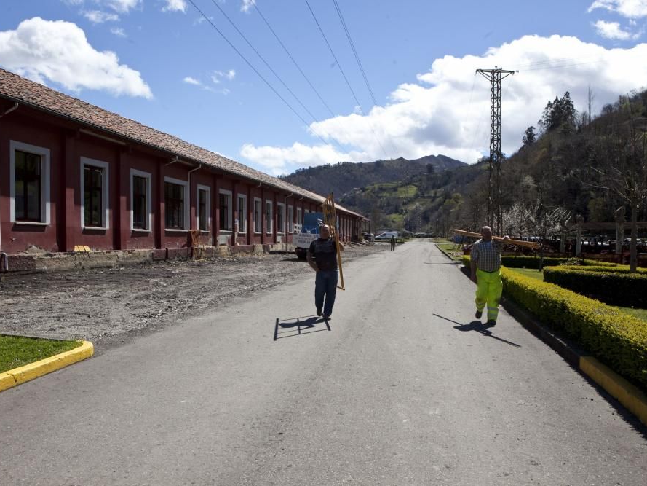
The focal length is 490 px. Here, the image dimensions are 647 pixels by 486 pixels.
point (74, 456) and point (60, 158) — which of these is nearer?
point (74, 456)

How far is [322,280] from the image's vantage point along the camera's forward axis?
929 cm

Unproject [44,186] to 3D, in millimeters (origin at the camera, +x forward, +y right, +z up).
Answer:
(15127, -8628, 1756)

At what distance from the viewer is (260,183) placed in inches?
1268

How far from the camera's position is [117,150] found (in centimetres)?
1877

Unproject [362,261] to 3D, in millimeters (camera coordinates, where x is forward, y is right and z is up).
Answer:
(31354, 2453, -1160)

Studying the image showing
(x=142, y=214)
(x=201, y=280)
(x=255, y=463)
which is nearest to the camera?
(x=255, y=463)

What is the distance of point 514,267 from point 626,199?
12281 millimetres

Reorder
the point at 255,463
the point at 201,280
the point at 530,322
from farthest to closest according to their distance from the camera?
the point at 201,280, the point at 530,322, the point at 255,463

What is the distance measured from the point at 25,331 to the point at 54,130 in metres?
10.2

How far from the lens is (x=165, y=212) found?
2243cm

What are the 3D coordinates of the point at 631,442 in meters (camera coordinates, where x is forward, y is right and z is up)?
(3.95, 2.46, -1.59)

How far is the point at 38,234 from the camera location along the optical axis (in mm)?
14744

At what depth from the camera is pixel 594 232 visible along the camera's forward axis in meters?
63.2

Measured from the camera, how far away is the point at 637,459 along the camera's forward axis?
3638mm

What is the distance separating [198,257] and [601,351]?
20644 millimetres

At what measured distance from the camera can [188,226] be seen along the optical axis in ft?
79.1

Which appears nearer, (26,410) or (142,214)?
(26,410)

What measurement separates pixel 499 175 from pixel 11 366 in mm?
27419

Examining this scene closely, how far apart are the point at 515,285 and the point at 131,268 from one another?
13.2 metres

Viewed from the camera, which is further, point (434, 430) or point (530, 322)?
point (530, 322)

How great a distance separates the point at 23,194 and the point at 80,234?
2355mm

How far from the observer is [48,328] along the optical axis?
25.9ft
